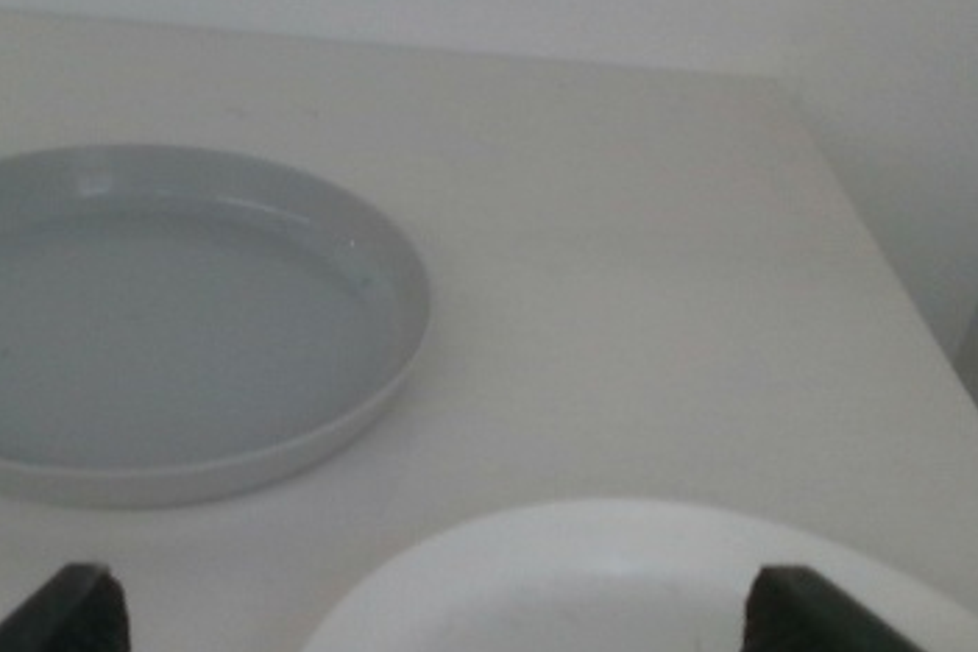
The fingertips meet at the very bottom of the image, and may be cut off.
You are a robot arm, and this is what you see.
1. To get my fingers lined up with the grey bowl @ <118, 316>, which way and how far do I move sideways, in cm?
Approximately 9.2 cm to the left.
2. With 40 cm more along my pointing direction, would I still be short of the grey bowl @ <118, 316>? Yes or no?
no
